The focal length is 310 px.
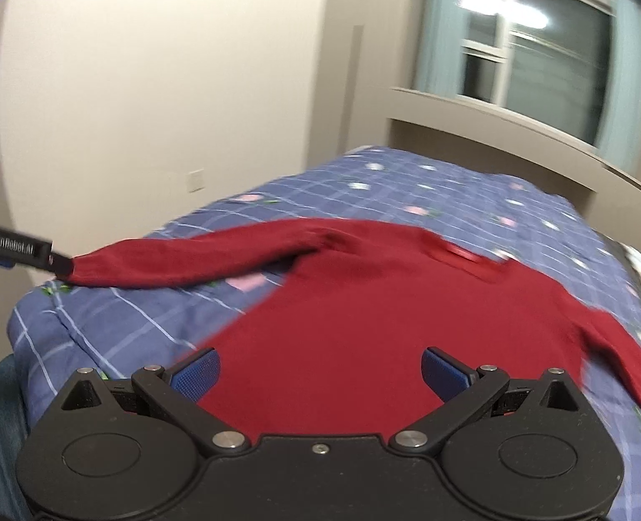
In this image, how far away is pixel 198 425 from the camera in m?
0.059

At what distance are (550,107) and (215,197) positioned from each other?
2.429 meters

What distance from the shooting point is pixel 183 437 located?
0.052m

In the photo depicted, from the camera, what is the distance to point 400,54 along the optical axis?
150.4 cm

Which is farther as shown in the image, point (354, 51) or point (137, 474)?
point (354, 51)

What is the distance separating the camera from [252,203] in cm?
59.6

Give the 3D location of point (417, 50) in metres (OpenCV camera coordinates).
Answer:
(0.683, -1.500, 1.763)

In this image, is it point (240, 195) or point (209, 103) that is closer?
point (240, 195)

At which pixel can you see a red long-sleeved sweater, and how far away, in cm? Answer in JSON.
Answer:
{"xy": [380, 321], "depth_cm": 32.9}

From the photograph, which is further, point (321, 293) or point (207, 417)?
point (321, 293)

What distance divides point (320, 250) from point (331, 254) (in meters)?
0.018

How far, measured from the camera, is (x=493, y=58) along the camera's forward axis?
1.685 meters

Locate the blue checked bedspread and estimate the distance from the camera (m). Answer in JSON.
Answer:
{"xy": [130, 321], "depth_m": 0.289}

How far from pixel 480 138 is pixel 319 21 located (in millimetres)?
1241

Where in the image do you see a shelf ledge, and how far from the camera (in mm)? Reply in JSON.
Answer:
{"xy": [505, 125], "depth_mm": 1398}

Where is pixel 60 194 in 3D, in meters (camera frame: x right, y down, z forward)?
(-0.882, -0.239, 0.764)

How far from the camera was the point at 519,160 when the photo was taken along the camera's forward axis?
1507 mm

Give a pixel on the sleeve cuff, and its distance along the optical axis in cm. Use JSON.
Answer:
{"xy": [84, 269], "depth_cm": 34.0}

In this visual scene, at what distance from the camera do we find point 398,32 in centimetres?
143.5

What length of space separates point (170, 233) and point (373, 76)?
5.521ft

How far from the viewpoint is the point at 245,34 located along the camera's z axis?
119.1 cm
